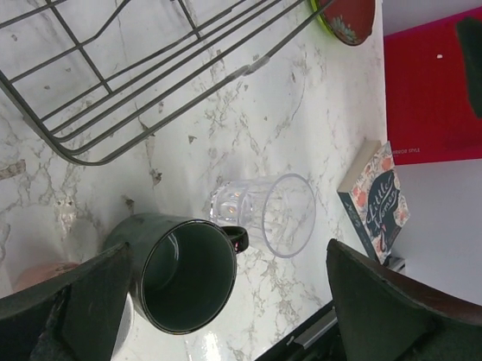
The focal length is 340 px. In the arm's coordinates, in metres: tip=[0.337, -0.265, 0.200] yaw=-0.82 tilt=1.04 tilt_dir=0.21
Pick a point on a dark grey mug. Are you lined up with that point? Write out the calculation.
Dark grey mug: at (184, 262)
Where the gripper would land if lowered straight down: (86, 224)
Offset right in the picture ≈ 0.089 m
Offset up in the picture ≈ -0.044 m
Picture right, in the arm's axes = (cos(yaw), sin(yaw)) = (cos(-0.82), sin(-0.82)) = (0.682, -0.731)
Picture up, in the arm's axes = (-sin(yaw), cos(yaw)) = (0.731, 0.682)
Move = offset right × picture right + offset up × picture up = 0.089 × (0.682, -0.731) + (-0.044) × (0.731, 0.682) = (0.029, -0.095) m
Goal = tip + move = (0.337, -0.265) + (0.029, -0.095) = (0.366, -0.360) m
Distance to move = √(0.029² + (-0.095)²) = 0.099 m
Lined up (within 0.02 m)? 0.099 ≥ 0.02, so no
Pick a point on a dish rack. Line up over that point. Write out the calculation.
Dish rack: at (180, 52)
Where the gripper would land if lowered straight down: (86, 224)
Offset right in the picture ≈ 0.091 m
Offset up in the picture ≈ 0.167 m
Picture right, in the arm's axes = (cos(yaw), sin(yaw)) = (cos(-0.82), sin(-0.82)) = (0.682, -0.731)
Picture up, in the arm's axes = (-sin(yaw), cos(yaw)) = (0.731, 0.682)
Move = offset right × picture right + offset up × picture up = 0.091 × (0.682, -0.731) + 0.167 × (0.731, 0.682) = (0.184, 0.047) m
Goal = tip + move = (0.337, -0.265) + (0.184, 0.047) = (0.521, -0.218) m
Distance to move = √(0.184² + 0.047²) = 0.190 m
Lined up before moving (within 0.02 m)? 0.190 ≥ 0.02, so no
